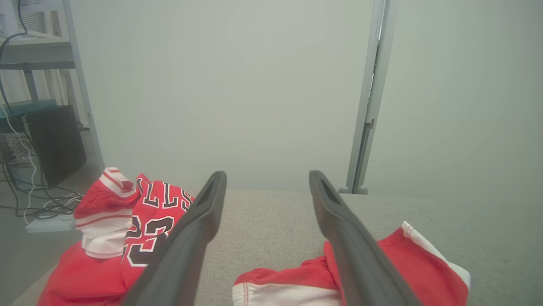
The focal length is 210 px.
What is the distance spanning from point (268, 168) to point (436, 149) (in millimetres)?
605

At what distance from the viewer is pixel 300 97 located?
0.683m

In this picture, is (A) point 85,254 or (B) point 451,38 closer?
(A) point 85,254

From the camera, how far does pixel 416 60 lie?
0.637 m

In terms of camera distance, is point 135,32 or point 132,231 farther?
point 135,32

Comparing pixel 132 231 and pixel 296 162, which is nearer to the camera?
pixel 132 231

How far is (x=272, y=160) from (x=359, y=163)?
1.047 feet

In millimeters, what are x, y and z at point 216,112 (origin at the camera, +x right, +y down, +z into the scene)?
(-174, -111, 703)

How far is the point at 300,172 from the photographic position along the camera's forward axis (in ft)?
2.510

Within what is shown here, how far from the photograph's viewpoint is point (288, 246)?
30.0 centimetres

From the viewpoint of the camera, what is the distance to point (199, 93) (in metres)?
0.685

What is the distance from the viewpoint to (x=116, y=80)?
673 mm

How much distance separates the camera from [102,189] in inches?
10.12

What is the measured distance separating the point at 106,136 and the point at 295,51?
715mm

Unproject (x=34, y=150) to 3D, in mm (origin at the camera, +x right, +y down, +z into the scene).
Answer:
(-1243, 26, 1045)

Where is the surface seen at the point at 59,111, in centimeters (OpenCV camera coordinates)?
(-128.7, -20.9, 123.2)

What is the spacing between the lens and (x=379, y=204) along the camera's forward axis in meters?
0.422

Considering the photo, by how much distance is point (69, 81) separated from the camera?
2.127 meters

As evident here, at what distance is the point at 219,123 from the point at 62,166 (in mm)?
1257

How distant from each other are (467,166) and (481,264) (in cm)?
65.6

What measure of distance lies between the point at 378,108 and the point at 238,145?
0.491 meters
